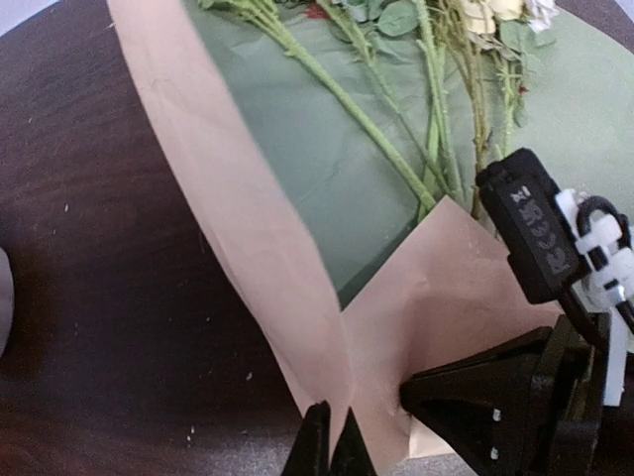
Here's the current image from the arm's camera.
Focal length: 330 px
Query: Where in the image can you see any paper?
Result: (238,218)
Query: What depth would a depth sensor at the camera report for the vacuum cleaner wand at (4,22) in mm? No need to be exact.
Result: not visible
